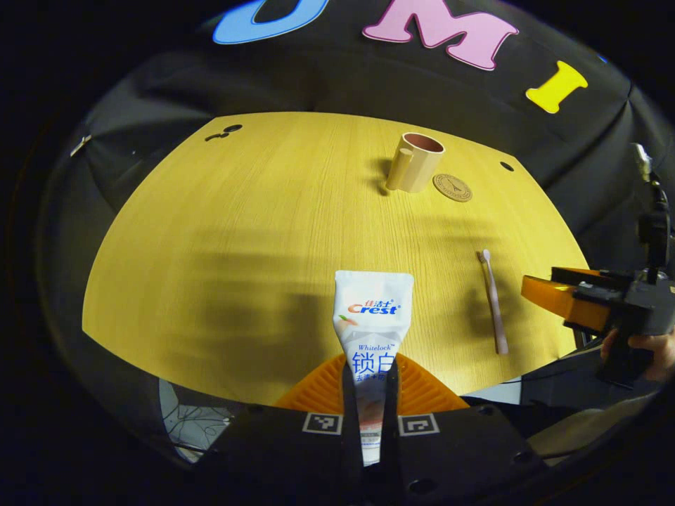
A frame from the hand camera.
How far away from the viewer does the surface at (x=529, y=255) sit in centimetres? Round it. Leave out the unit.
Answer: 33
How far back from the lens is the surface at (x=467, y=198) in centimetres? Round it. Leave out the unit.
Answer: 39
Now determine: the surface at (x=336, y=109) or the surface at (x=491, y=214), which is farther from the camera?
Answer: surface at (x=336, y=109)
